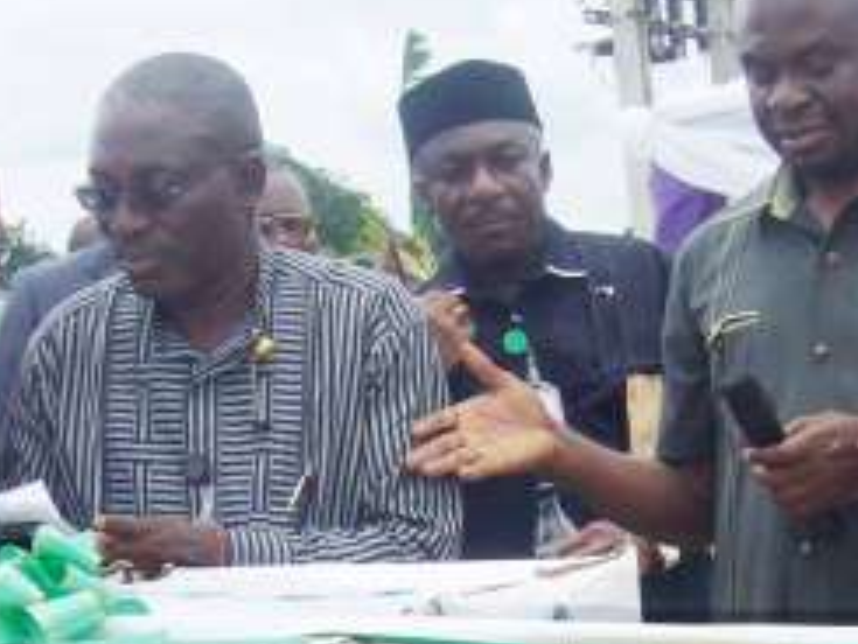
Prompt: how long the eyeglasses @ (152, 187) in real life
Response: The overall length of the eyeglasses @ (152, 187) works out to 0.16 metres.

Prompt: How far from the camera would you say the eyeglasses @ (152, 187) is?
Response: Along the camera's viewing axis, the eyeglasses @ (152, 187) is 3.23 metres out.

